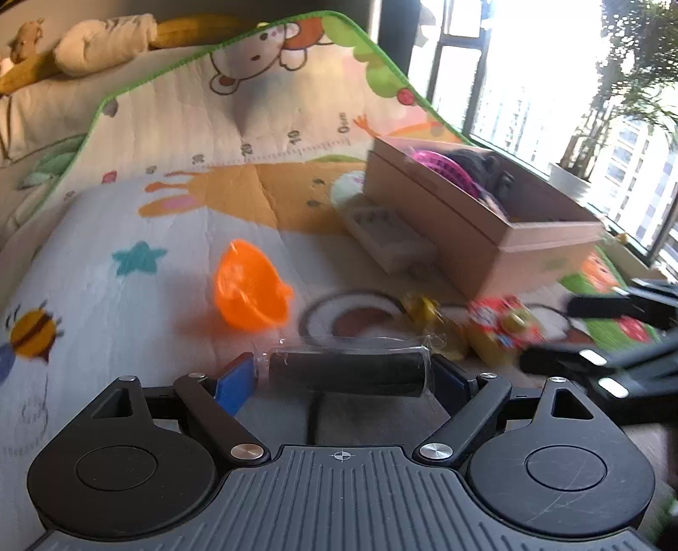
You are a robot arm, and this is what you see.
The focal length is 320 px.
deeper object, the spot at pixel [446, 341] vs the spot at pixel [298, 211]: the spot at pixel [298, 211]
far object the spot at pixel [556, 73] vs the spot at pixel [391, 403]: the spot at pixel [556, 73]
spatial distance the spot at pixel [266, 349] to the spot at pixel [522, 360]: 14.2 centimetres
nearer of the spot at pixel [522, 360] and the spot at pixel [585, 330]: the spot at pixel [522, 360]
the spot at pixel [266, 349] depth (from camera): 17.2 centimetres
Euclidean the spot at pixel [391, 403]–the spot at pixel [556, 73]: 270.5 centimetres
